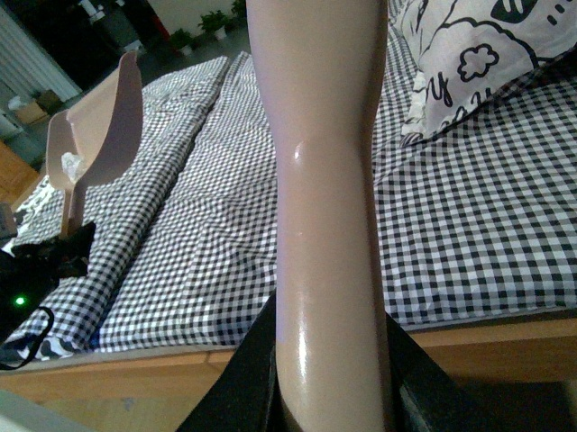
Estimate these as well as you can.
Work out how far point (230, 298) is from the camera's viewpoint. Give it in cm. About 66.6 centimeters
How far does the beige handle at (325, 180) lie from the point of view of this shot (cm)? About 8.2 centimeters
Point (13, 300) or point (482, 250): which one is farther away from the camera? Point (482, 250)
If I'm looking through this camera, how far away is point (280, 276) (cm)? About 8.1 centimeters
